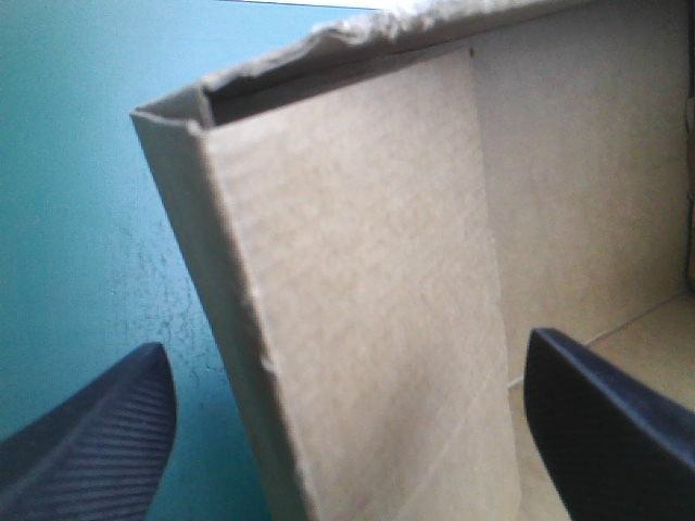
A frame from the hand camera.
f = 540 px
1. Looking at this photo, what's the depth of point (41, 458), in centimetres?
7.4cm.
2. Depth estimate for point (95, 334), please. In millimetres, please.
388mm.
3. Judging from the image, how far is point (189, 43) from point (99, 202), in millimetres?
184mm.
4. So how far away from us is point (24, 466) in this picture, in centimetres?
7.3cm.
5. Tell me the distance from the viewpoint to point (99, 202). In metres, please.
0.427m.
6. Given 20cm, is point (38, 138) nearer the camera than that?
No.
